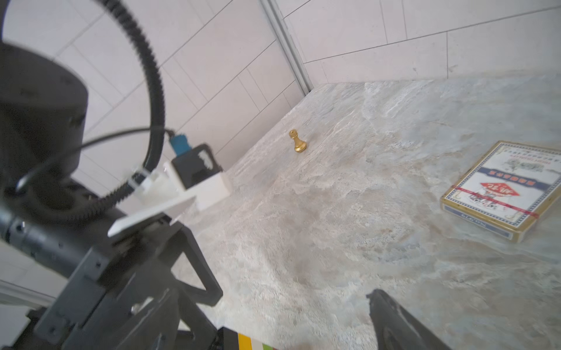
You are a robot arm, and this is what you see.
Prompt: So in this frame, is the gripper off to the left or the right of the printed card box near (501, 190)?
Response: left

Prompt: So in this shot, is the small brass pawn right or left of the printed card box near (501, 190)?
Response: left

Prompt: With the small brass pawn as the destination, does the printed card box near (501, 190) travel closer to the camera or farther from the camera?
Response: farther

